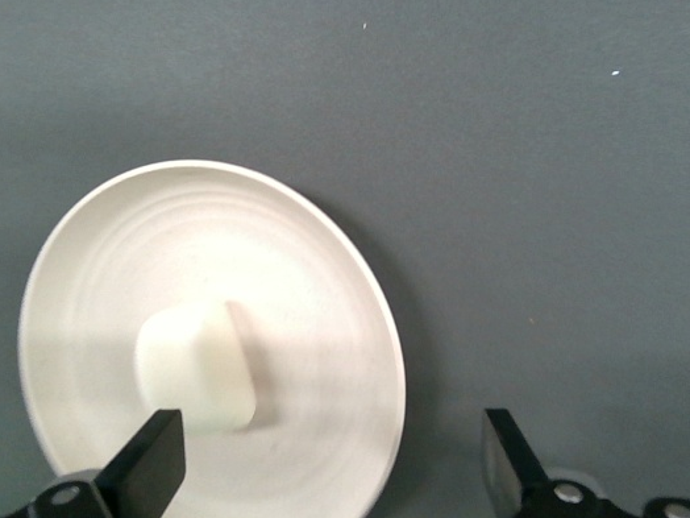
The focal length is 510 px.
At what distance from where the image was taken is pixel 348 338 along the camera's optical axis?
225mm

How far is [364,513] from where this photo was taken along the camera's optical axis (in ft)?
0.728

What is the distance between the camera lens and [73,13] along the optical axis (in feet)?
0.840

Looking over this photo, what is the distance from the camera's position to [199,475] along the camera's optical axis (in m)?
0.260

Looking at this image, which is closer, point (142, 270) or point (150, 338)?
point (150, 338)

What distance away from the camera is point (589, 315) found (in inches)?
8.46

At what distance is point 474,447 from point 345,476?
0.197 ft

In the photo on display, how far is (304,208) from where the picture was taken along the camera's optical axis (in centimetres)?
21.2

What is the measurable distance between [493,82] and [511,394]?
13.7cm

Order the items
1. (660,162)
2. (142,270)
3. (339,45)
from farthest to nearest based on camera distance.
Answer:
(142,270)
(339,45)
(660,162)

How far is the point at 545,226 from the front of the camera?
0.215m

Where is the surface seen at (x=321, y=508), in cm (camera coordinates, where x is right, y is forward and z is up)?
(-1.0, 23.3, -11.3)

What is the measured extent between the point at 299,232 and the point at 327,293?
30 mm

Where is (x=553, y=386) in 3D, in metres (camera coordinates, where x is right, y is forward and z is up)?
(0.092, 0.222, -0.056)

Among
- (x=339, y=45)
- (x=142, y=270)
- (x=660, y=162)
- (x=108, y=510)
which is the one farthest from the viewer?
(x=142, y=270)

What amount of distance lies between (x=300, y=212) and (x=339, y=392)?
0.082m

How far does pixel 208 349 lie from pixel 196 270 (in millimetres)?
47

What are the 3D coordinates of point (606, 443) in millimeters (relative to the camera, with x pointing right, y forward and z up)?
(114, 219, -80)

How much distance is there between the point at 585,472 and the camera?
0.731ft

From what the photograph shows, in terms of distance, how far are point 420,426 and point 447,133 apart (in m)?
0.134

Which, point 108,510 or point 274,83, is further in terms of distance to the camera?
point 274,83

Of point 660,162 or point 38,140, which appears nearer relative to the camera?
point 660,162

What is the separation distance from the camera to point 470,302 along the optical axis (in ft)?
0.743
